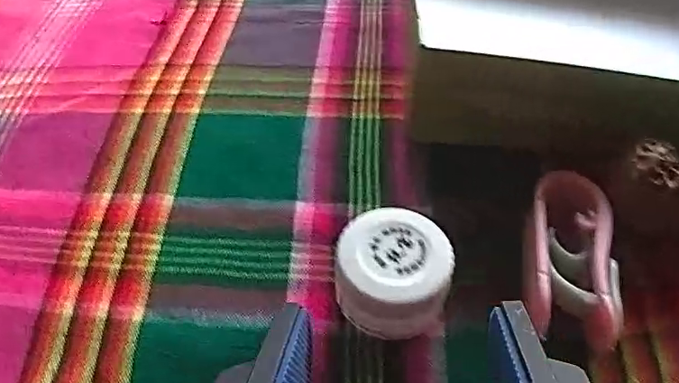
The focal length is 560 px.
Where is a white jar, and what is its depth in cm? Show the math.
Location: (394, 272)
Edges: (394, 208), (394, 340)
Apparent size = 340 − 208 = 132 px
Real size ≈ 3.1 cm
Depth = focal length × real size ÷ apparent size = 560 × 3.1 ÷ 132 = 13.2 cm
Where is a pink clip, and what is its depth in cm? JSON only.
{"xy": [570, 253], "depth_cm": 13.9}
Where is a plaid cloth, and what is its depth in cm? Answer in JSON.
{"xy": [184, 140], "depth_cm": 17.0}
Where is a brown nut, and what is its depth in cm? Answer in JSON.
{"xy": [656, 162], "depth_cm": 14.5}
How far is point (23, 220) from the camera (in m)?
0.141
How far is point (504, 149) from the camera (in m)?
0.180
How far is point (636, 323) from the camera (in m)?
0.140
